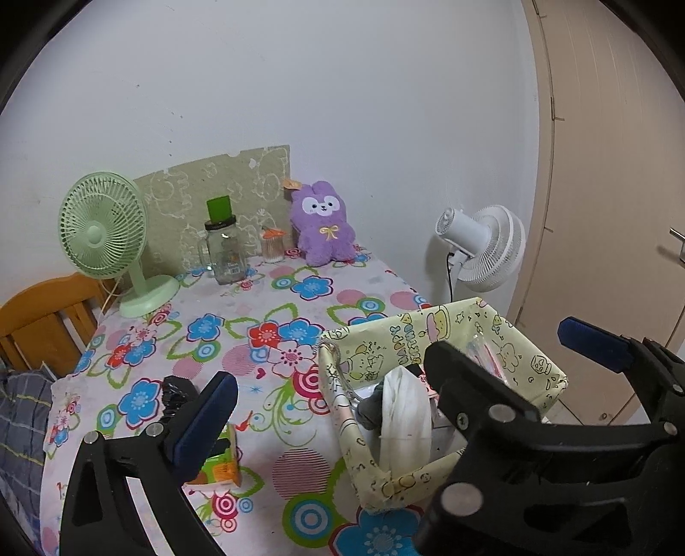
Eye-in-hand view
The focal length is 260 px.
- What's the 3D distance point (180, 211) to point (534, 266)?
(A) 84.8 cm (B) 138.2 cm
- (B) 138.2 cm
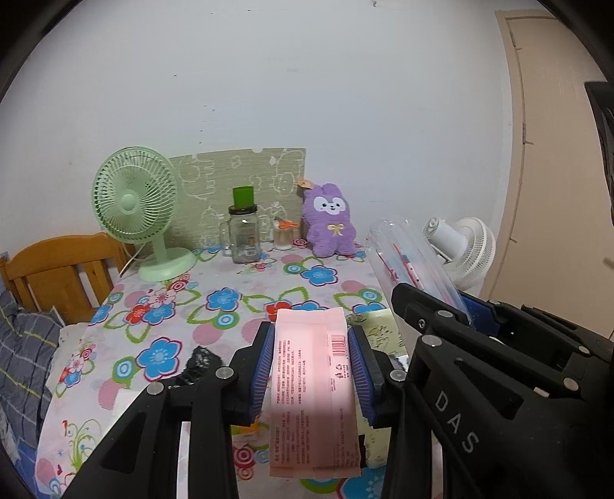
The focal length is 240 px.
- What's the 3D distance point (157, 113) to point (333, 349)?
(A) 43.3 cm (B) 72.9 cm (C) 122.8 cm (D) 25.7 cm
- (B) 72.9 cm
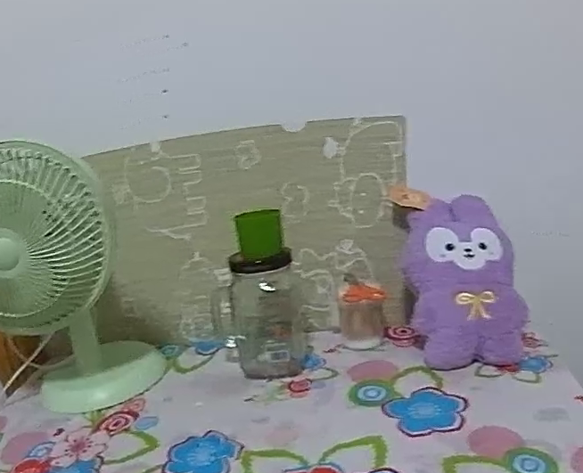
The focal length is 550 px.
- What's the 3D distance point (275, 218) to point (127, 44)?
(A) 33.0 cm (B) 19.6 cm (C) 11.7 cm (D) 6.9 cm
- (A) 33.0 cm
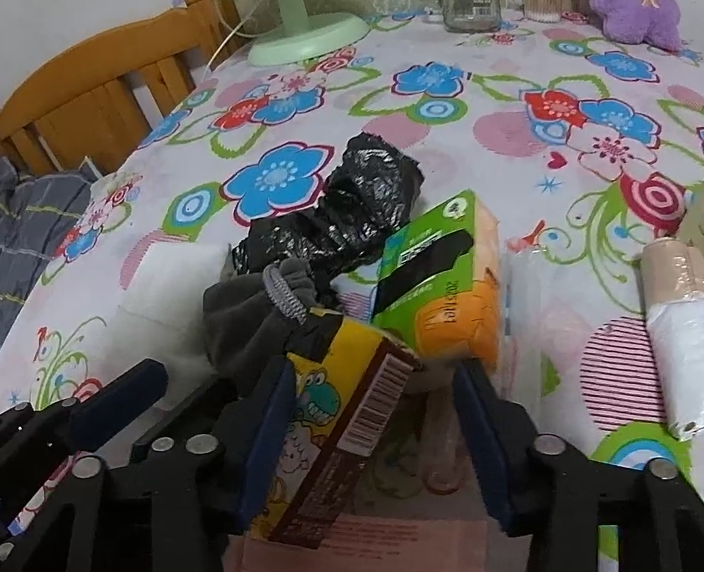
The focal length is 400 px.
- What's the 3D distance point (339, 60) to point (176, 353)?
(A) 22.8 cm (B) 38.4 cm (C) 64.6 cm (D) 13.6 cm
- (B) 38.4 cm
